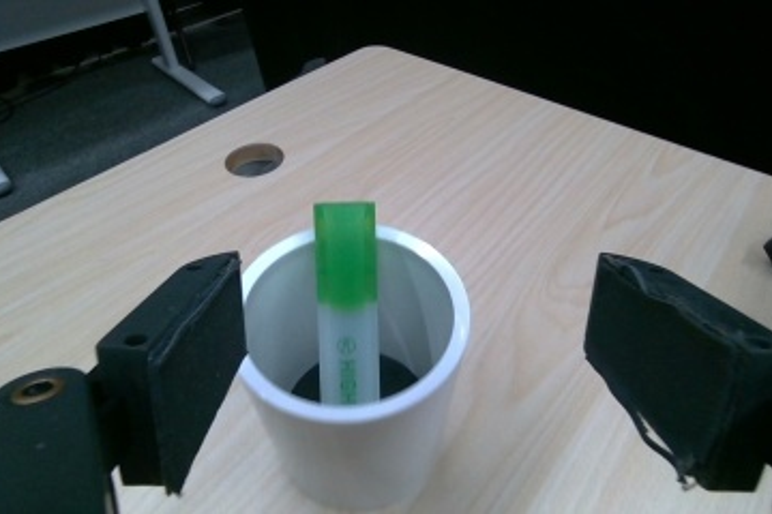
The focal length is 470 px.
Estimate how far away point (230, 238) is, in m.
0.327
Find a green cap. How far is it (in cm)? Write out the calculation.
Location: (346, 253)
Endpoints: (346, 202), (346, 309)
Apparent span = 309 - 202 = 107 px
Actual span: about 4.1 cm
Distance = focal length * actual span / apparent span = 470 * 4.1 / 107 = 18.0 cm
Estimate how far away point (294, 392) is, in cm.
23.4
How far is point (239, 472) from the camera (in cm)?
21.7
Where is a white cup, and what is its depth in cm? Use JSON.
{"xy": [361, 457], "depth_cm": 15.7}
